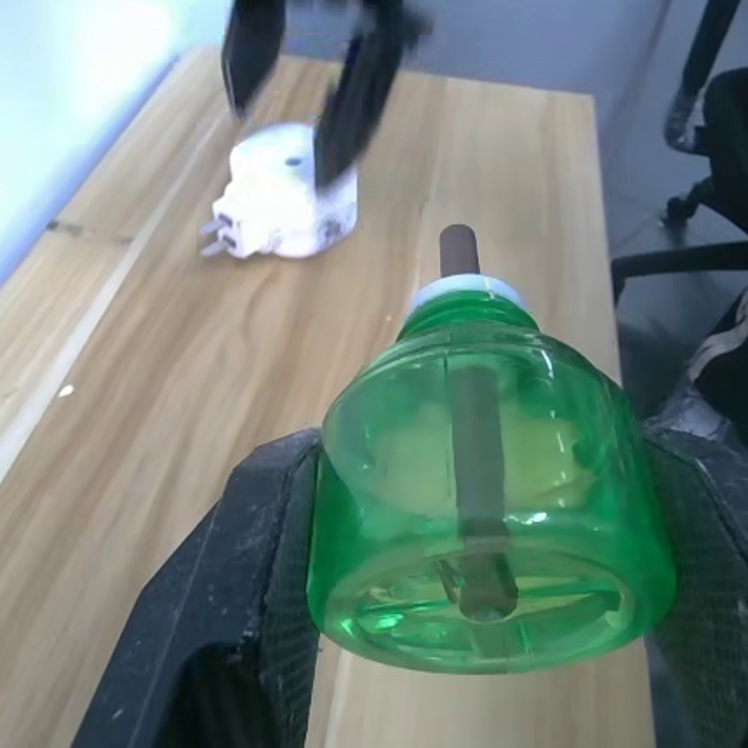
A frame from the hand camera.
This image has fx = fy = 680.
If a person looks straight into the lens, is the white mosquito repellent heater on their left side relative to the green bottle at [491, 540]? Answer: no
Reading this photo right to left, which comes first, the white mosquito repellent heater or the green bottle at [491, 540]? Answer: the green bottle
